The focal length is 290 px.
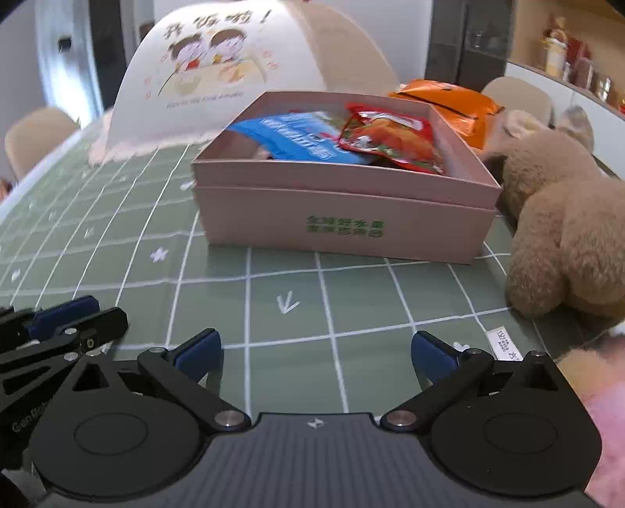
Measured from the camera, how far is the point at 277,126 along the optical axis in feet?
0.675

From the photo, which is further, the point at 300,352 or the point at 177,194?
the point at 177,194

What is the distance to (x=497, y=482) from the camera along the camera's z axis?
3.2cm

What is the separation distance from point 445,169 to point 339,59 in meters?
0.377

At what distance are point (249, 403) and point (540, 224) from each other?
0.206 meters

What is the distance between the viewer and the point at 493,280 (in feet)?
0.617

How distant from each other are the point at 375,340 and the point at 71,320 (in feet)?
0.615

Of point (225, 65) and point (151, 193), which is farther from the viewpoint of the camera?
point (225, 65)

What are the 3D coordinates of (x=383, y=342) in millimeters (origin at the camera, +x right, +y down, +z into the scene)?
(38, 44, 155)

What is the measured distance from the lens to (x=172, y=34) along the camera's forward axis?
1.049 feet

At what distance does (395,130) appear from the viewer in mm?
239

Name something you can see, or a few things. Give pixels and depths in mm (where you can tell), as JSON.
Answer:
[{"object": "orange bag", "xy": [449, 102], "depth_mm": 302}, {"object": "blue snack packet", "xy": [296, 136], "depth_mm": 204}, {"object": "pink plush", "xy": [602, 390]}, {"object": "brown teddy bear", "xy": [566, 218]}, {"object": "pink cardboard box", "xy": [344, 218], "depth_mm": 181}]

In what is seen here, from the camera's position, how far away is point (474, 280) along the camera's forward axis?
0.615ft

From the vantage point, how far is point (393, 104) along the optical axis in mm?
293

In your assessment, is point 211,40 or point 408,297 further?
point 211,40

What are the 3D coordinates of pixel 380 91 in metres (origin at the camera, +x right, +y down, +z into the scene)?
(0.145, -0.377, 0.549)

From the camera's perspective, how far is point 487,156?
0.755 ft

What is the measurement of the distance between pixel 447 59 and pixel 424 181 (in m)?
1.813
